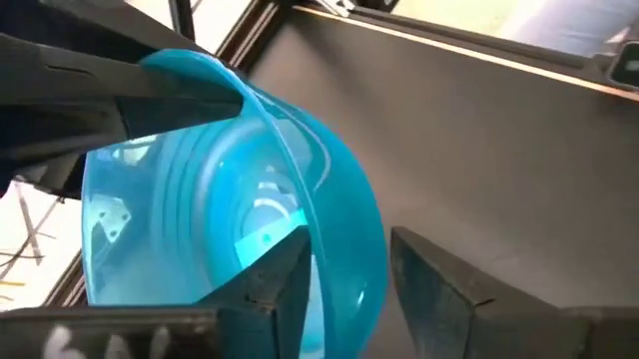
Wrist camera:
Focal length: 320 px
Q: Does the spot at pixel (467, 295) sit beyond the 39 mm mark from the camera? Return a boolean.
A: True
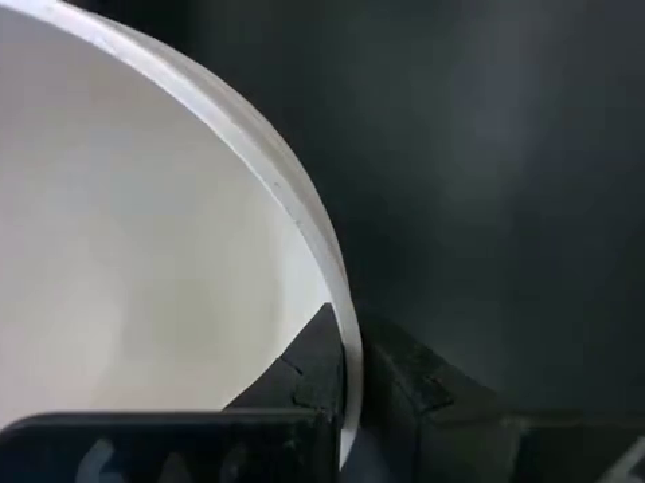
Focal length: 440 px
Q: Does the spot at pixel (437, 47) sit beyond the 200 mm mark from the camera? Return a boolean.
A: True
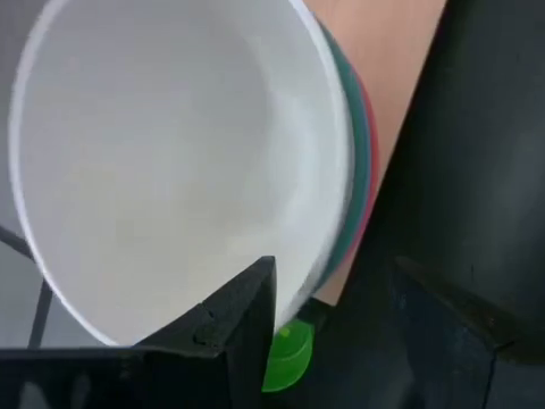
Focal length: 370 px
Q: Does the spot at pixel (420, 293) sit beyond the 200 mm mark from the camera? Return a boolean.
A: False
